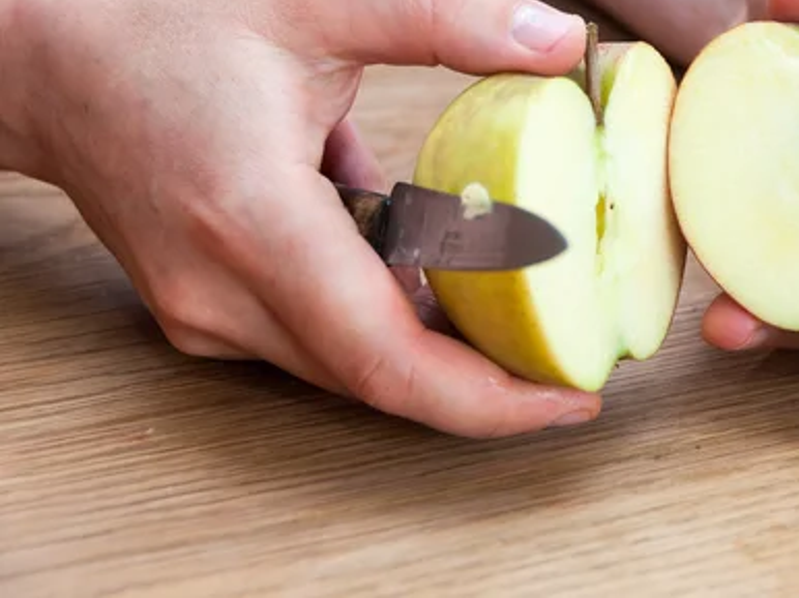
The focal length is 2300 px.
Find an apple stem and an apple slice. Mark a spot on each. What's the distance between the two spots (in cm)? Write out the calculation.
Apple stem: at (595, 73), depth ≈ 49.7 cm
Apple slice: at (576, 197), depth ≈ 48.7 cm
Difference in the image plane ≈ 2.7 cm
Depth difference = 49.7 − 48.7 = 1.0 cm
Straight-line distance = √(difference in the image plane² + depth difference²) = √(2.7² + 1.0²) = 2.9 cm
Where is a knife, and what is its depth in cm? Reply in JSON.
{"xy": [450, 230], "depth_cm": 47.3}
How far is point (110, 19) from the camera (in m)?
0.521
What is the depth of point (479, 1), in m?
0.495
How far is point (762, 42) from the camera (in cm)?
51.2
